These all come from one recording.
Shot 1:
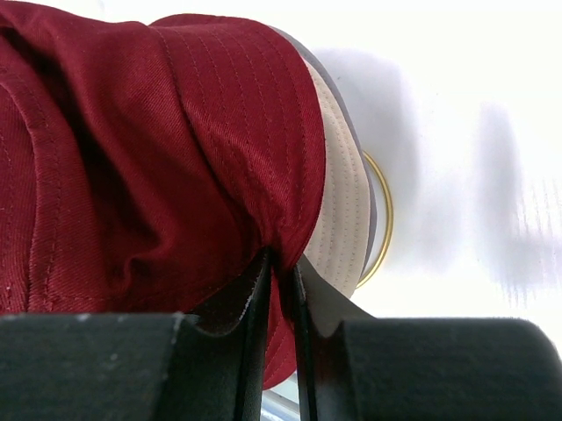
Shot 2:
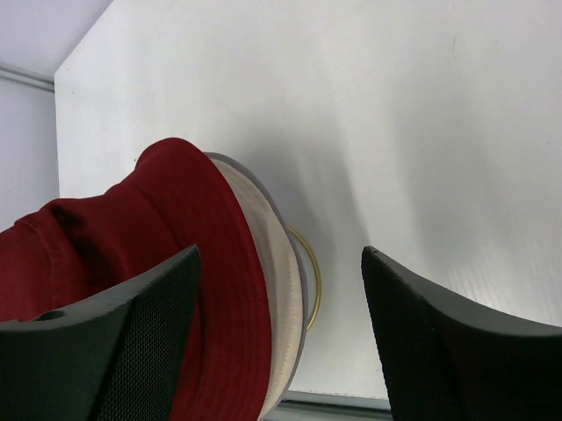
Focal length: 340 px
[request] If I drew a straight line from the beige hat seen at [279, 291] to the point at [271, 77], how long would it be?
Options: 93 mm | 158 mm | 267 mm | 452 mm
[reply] 267 mm
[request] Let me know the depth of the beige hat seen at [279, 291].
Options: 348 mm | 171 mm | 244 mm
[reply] 244 mm
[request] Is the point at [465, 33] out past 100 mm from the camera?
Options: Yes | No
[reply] Yes
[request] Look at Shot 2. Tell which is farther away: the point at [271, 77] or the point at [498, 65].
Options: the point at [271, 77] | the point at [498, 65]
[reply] the point at [271, 77]
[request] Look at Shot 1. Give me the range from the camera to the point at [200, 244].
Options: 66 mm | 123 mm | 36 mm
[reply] 123 mm
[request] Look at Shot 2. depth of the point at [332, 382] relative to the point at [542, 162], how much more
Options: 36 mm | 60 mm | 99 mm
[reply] 99 mm
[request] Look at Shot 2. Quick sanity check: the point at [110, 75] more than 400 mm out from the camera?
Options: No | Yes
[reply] Yes
